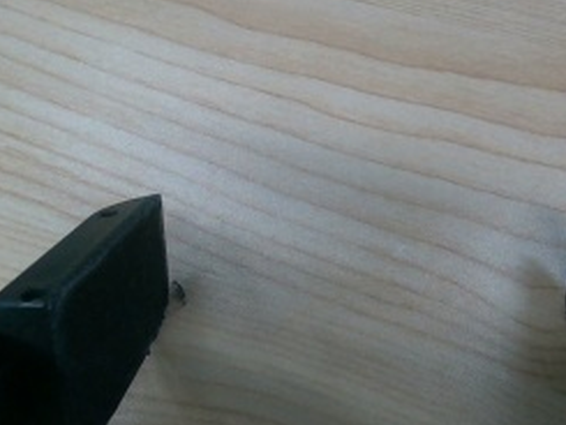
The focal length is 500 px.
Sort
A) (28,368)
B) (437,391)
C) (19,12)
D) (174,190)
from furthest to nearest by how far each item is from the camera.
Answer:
(19,12) → (174,190) → (437,391) → (28,368)

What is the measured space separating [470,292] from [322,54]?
0.071 m

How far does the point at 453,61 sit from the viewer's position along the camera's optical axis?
12.7 centimetres

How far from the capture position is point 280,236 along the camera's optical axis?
109 millimetres

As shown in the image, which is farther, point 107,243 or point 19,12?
point 19,12

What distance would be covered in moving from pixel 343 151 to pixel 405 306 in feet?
0.128

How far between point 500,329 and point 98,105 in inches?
4.21

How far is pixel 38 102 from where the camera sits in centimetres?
13.0

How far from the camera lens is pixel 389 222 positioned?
0.109m

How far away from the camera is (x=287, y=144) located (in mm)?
120

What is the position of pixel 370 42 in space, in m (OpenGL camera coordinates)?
(0.024, 0.045, -0.132)

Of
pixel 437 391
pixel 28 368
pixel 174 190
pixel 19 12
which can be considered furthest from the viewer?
pixel 19 12

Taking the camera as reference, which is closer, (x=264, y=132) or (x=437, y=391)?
(x=437, y=391)

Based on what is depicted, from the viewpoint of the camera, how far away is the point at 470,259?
10.4 cm

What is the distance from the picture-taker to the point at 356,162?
0.116 meters

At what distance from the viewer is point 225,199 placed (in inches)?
4.50

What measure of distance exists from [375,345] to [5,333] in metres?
0.063

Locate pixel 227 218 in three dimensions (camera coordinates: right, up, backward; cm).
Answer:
(-1.2, -0.1, -11.2)

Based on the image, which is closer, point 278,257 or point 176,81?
point 278,257

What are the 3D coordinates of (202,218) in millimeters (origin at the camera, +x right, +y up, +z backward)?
(-18, -1, -113)

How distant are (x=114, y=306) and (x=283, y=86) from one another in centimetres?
7.4

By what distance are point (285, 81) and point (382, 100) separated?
0.025 meters

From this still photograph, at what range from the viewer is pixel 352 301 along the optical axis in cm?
10.2
